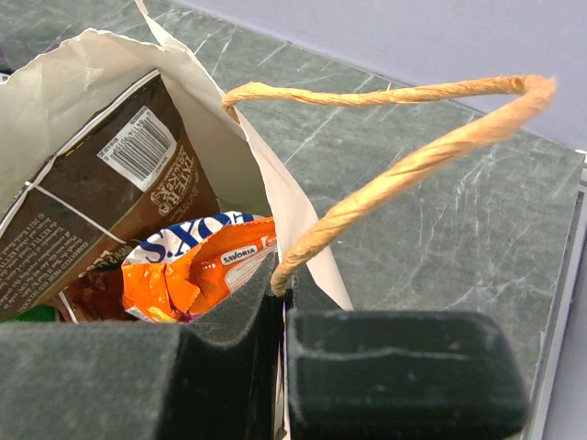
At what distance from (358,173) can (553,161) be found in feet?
0.916

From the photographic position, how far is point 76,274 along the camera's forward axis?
8.57 inches

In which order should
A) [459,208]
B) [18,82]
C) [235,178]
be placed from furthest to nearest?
[459,208], [235,178], [18,82]

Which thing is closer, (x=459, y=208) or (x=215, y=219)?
(x=215, y=219)

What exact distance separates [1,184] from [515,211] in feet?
1.741

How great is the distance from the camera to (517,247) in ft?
1.511

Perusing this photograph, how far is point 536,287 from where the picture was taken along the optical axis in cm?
44.3

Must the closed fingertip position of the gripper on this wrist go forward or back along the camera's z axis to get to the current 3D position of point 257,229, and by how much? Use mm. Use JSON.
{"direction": "forward", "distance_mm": 60}

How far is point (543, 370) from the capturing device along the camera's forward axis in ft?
1.356

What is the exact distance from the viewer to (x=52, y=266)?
209 millimetres

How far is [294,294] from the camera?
0.096 metres

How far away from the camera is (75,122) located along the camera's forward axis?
0.194m

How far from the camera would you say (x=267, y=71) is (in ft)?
1.839

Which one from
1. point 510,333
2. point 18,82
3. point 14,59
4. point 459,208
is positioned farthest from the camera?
point 14,59

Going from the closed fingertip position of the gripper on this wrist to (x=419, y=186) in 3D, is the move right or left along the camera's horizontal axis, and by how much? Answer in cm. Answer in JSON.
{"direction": "right", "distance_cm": 16.6}

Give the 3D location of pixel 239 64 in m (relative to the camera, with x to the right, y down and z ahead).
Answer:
(-0.095, -0.241, 0.566)

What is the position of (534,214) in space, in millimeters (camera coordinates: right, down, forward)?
(312, -4, 477)

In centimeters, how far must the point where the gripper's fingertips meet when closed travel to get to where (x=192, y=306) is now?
8.6

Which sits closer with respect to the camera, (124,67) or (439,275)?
(124,67)

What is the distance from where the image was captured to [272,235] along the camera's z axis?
214 millimetres

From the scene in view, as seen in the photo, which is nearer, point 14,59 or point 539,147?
point 539,147

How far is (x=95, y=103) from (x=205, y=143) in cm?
7.2

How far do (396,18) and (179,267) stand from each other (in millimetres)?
447

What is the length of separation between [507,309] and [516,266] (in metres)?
0.058

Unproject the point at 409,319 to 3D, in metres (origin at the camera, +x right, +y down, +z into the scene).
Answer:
(0.010, 0.010, 0.034)

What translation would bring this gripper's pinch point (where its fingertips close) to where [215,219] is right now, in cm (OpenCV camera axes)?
(-4.9, -1.5, 7.5)

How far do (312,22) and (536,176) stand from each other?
1.294ft
